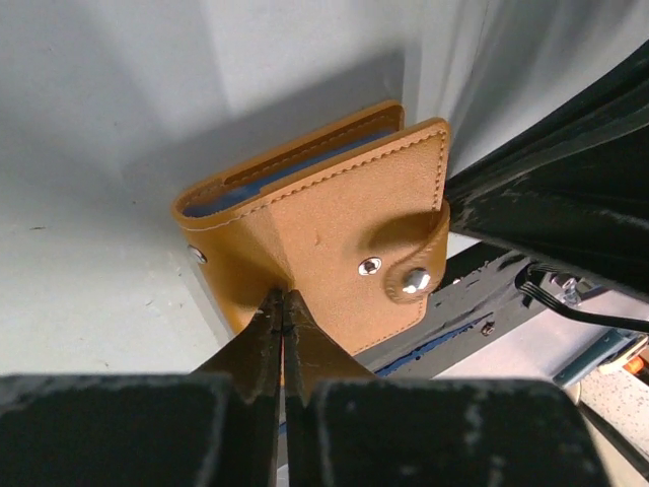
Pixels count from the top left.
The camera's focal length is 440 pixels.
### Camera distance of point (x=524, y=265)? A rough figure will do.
11 in

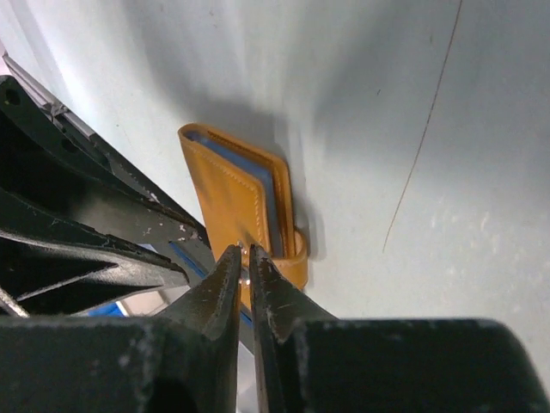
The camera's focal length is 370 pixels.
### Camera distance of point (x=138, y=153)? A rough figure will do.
12 in

